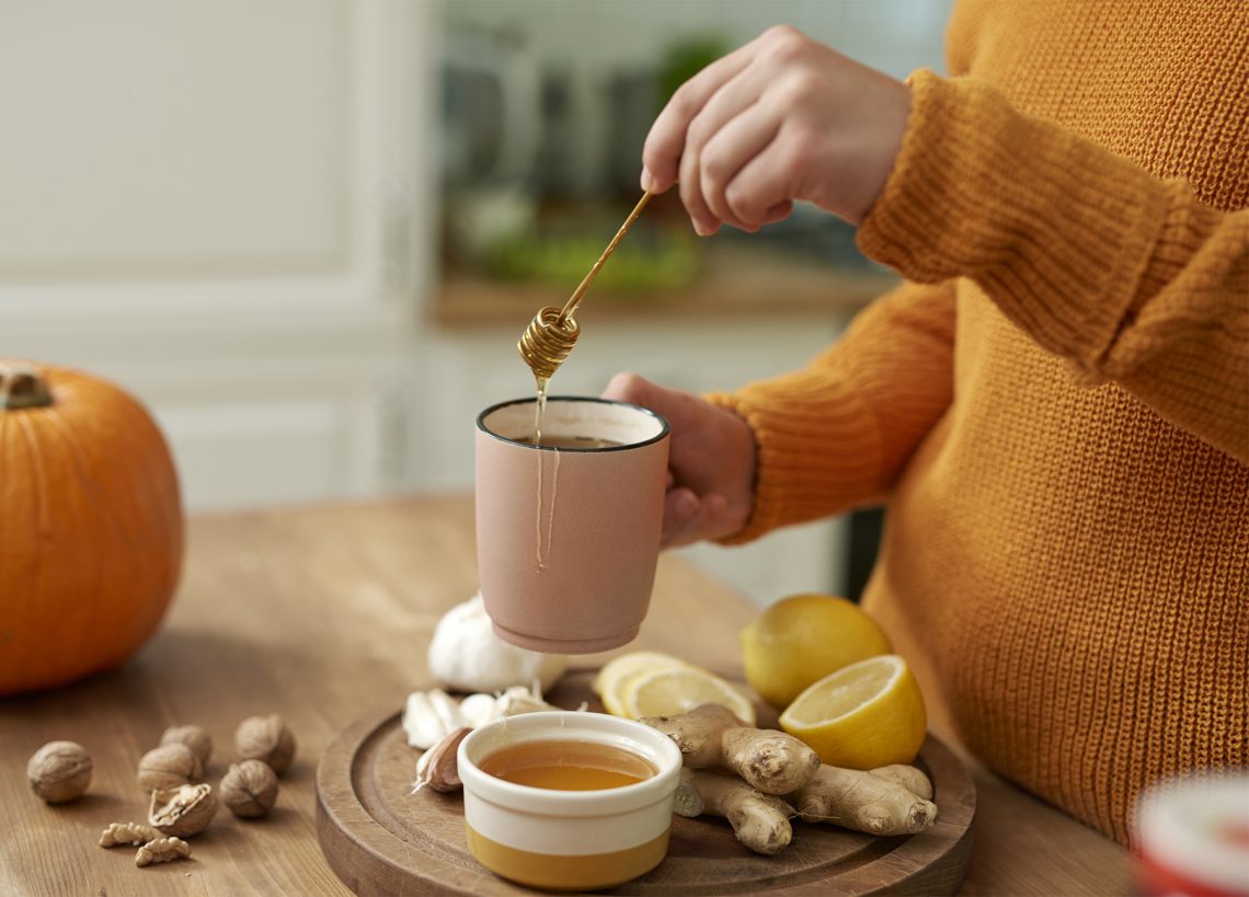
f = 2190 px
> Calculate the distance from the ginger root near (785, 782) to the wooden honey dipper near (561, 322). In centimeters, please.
20.2 cm
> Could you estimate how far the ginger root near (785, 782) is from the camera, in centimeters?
86.3 cm
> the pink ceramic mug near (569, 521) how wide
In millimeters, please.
72 mm
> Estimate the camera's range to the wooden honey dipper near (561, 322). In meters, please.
0.875 m
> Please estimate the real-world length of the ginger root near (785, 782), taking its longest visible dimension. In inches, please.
4.8 in
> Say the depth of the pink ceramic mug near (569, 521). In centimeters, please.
85.3 cm
